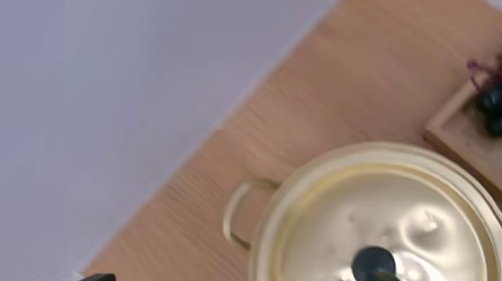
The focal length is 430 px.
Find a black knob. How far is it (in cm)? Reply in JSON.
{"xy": [374, 260], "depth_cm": 25.5}
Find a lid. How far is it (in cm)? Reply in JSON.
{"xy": [399, 199], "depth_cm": 28.8}
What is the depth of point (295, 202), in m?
0.30
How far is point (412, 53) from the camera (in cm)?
37.8
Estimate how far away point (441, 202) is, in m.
0.28
